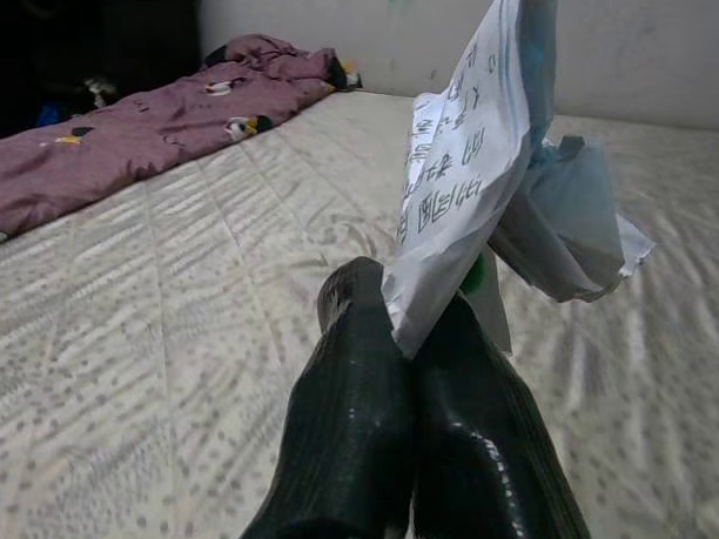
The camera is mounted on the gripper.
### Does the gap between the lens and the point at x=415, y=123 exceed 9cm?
yep

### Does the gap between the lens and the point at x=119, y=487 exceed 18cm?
yep

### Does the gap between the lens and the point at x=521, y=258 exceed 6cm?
yep

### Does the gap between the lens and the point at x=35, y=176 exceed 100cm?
nope

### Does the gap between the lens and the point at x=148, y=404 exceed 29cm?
yep

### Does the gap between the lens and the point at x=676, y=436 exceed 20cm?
yep

